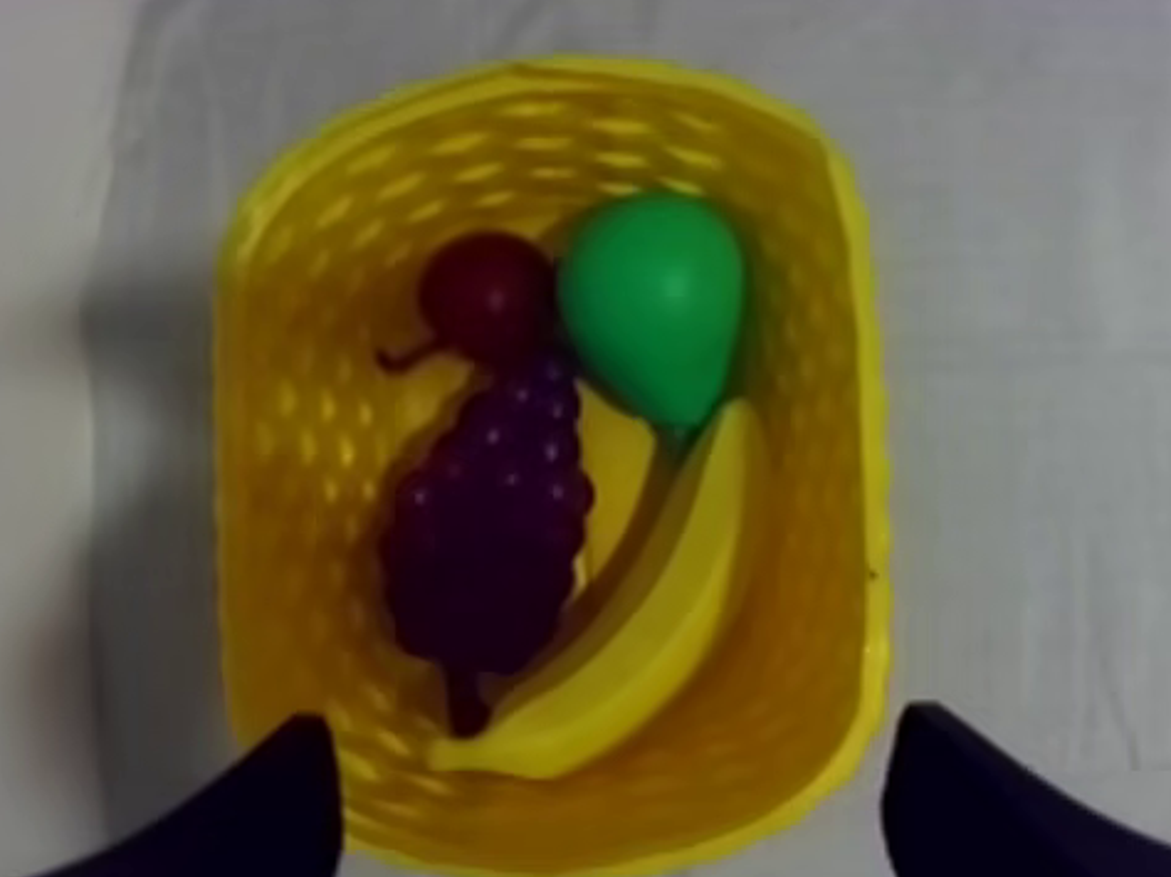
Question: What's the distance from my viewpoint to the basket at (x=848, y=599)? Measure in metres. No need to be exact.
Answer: 0.26 metres.

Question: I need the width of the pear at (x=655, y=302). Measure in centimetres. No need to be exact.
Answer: 6 centimetres.

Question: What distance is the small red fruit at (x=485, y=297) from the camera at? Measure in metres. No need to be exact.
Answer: 0.31 metres.

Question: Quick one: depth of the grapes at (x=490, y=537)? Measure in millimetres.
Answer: 316 millimetres.

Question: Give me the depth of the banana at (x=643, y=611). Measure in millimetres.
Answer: 311 millimetres.

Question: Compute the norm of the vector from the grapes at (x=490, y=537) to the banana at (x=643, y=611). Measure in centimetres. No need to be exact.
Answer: 6 centimetres.

